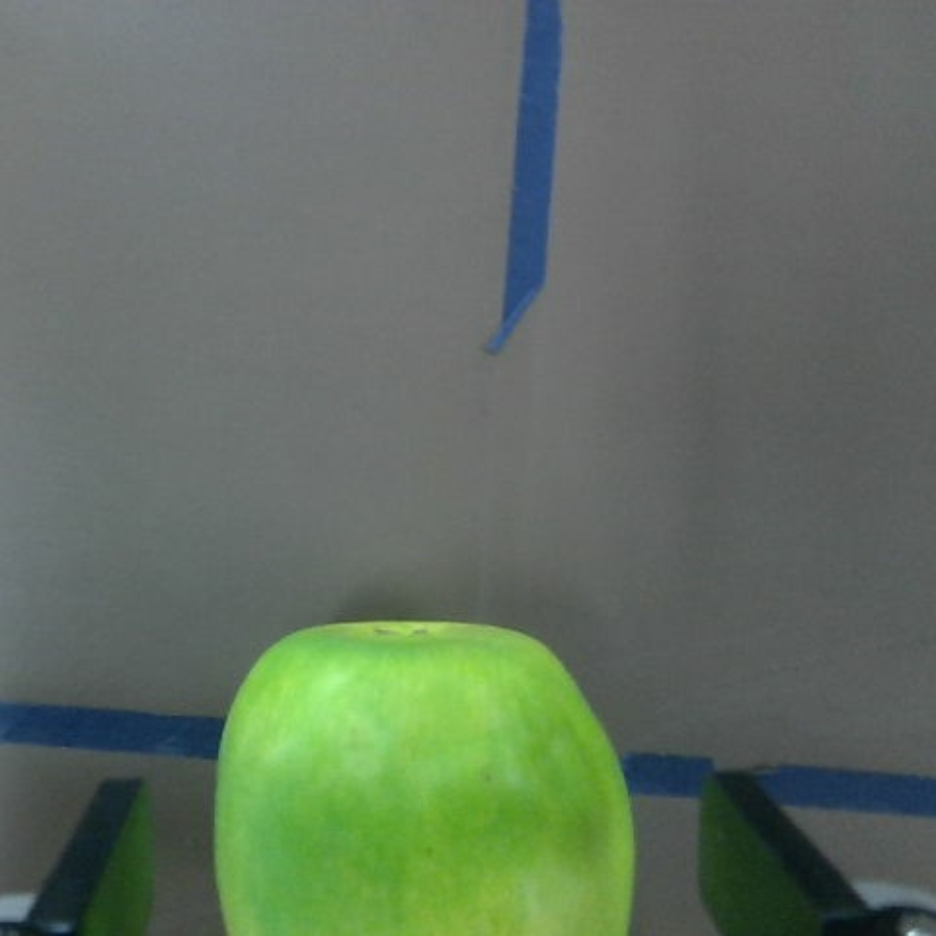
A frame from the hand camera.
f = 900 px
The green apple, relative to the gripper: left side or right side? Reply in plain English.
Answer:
It's left for the green apple.
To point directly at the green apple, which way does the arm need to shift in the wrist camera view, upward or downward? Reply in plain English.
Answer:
Move down in the image.
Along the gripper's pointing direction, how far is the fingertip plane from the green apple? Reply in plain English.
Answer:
1.6 cm.
